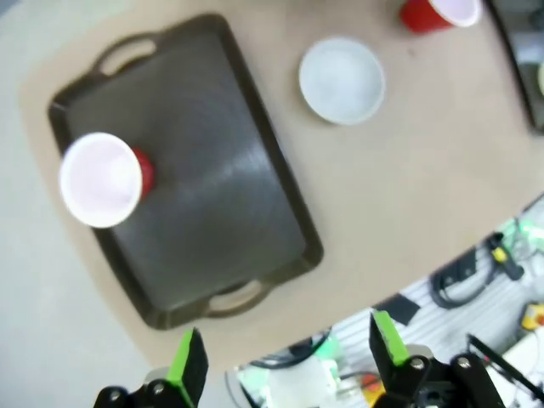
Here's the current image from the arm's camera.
(1) camera to the spot at (x=316, y=322) distance pls
A. 272 mm
B. 488 mm
C. 876 mm
Solution: B
(2) What distance is the tray at pixel (x=213, y=170) from the camera at?
A. 414 mm
B. 587 mm
Solution: A
(3) What's the distance from my viewpoint to the white bowl at pixel (x=342, y=81)?
A. 589 mm
B. 388 mm
Solution: B
(4) Does the camera see the spot at (x=201, y=326) at a greater distance than the spot at (x=136, y=54)?
A. Yes
B. No
Solution: A
